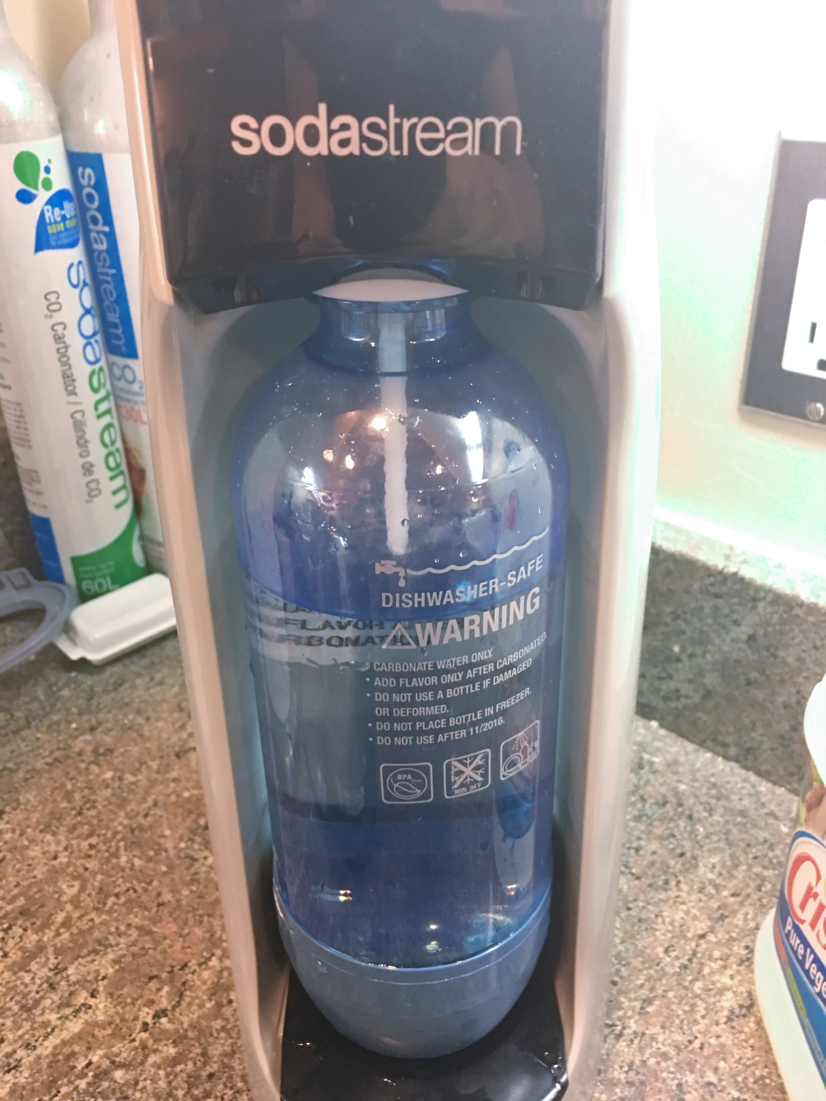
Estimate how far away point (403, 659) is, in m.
0.217
